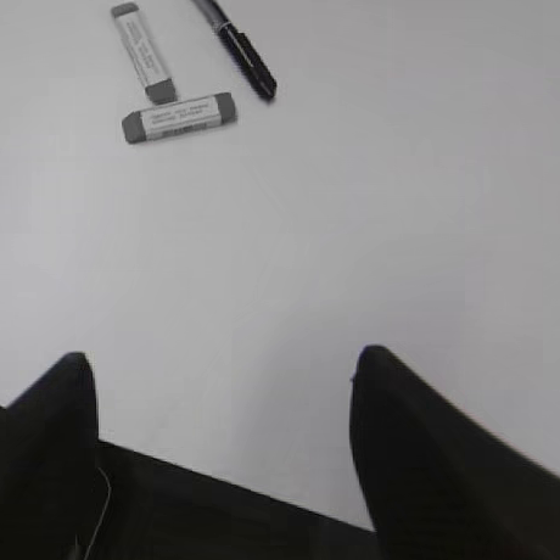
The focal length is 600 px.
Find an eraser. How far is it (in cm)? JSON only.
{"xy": [160, 122], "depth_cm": 33.6}
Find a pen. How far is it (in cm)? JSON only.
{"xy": [253, 70], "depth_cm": 34.8}
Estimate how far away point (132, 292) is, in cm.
33.2
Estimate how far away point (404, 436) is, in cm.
9.3
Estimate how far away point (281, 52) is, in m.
0.361
